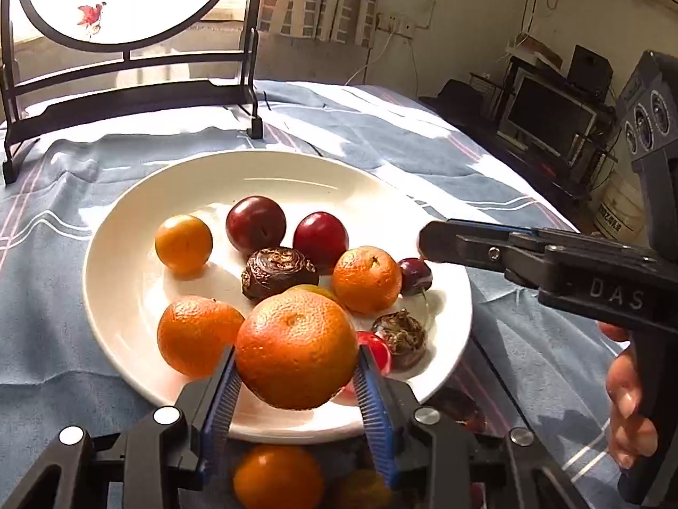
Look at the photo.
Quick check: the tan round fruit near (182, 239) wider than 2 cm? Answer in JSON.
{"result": true}
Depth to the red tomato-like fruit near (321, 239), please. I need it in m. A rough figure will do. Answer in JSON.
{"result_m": 0.21}
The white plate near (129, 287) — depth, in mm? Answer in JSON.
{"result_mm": 186}
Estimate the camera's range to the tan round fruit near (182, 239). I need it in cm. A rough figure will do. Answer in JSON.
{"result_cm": 19}
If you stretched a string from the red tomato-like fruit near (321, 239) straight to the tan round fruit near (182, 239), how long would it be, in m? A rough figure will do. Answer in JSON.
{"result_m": 0.09}
